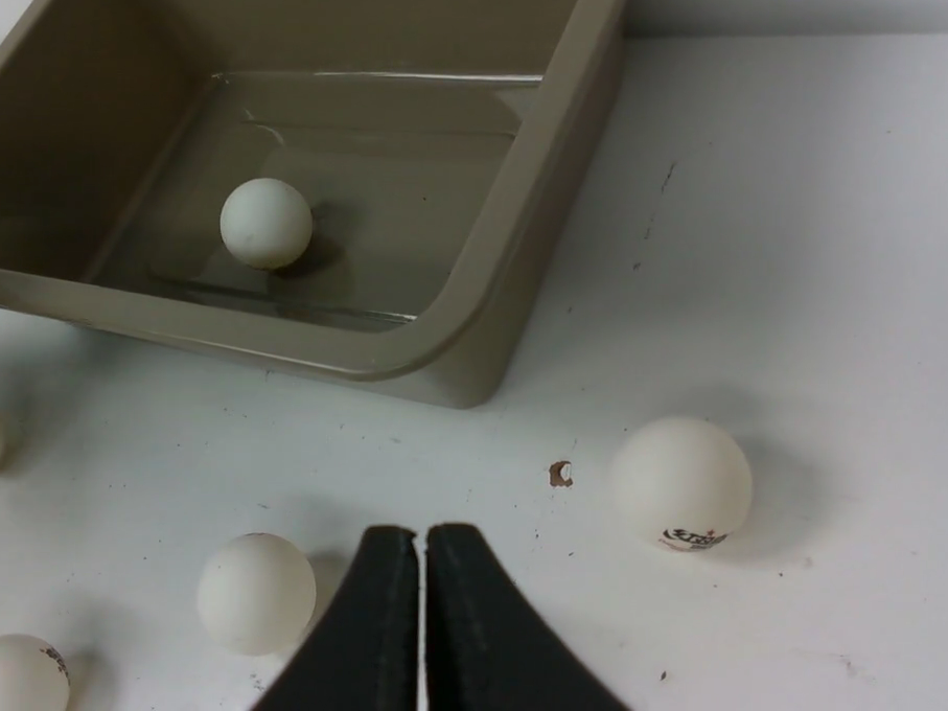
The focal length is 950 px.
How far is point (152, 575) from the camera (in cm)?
37.6
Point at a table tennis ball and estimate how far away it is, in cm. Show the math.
Location: (681, 479)
Edge pixels: (610, 485), (752, 485)
Span in the image = 752 - 610 = 142 px
True span ≈ 4.0 cm
Distance = focal length * true span / span in the image = 950 * 4.0 / 142 = 26.8 cm
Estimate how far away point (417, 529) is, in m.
0.338
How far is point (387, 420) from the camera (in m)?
0.368
